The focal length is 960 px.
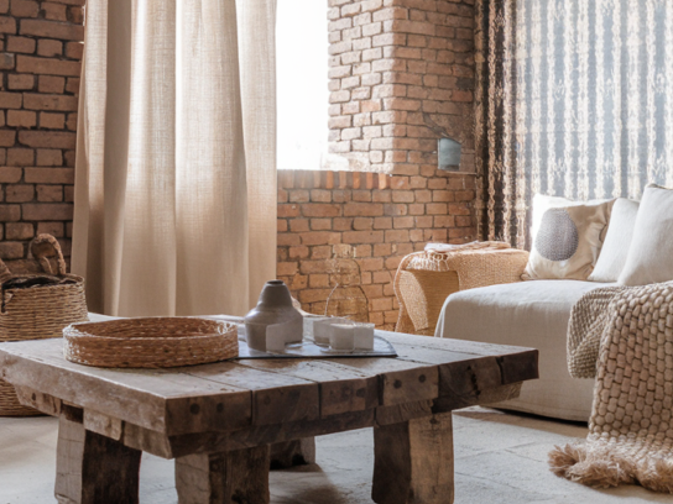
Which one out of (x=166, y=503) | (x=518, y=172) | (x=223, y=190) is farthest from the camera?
(x=518, y=172)

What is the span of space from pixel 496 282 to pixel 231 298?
116 centimetres

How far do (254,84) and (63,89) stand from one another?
0.87 meters

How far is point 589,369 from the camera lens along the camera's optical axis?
2.99 metres

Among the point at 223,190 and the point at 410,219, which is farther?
the point at 410,219

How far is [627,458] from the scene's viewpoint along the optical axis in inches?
99.5

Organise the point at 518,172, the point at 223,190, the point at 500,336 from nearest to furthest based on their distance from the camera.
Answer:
1. the point at 500,336
2. the point at 223,190
3. the point at 518,172

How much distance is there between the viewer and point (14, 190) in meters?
3.83

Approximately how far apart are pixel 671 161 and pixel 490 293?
1.31m

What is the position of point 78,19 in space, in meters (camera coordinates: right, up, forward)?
(-1.04, 0.95, 3.96)

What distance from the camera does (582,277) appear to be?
13.1 ft

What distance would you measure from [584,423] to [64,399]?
74.1 inches

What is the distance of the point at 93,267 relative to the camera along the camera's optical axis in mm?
4070

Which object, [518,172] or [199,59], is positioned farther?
[518,172]

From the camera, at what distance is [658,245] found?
11.5 feet

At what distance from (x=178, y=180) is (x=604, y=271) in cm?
186

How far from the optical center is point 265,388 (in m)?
1.86

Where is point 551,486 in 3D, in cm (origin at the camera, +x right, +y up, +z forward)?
(55, -61, 247)

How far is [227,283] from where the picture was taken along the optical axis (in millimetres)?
4249

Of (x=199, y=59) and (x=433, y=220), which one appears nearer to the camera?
(x=199, y=59)

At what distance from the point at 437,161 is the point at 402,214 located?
0.36m

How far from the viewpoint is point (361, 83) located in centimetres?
517

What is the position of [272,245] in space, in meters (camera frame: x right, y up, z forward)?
(-0.29, 0.03, 4.48)
